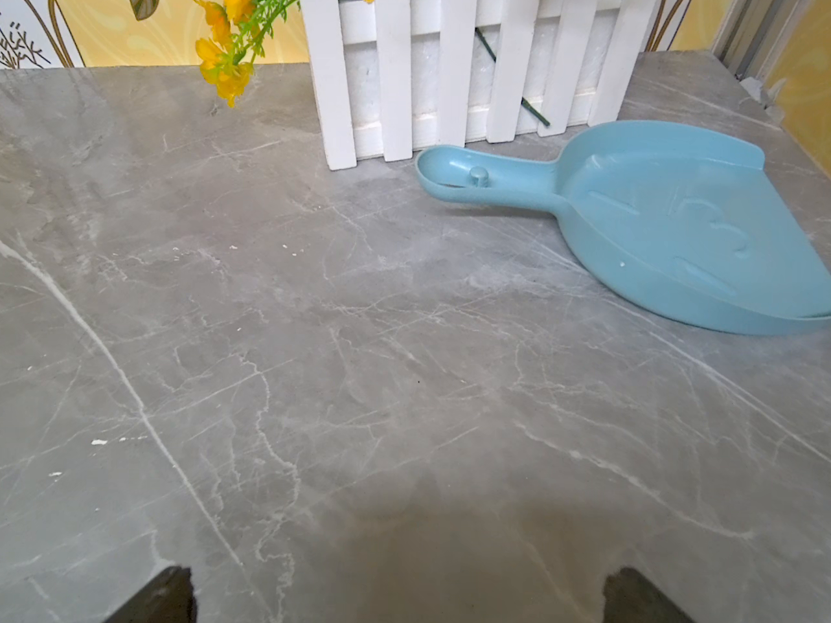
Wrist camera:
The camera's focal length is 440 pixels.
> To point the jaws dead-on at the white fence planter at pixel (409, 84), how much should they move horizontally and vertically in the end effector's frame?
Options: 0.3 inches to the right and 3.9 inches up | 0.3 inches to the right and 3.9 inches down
0.3 inches to the right and 3.9 inches up
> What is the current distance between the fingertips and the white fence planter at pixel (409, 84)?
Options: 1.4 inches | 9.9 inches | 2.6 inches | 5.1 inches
9.9 inches
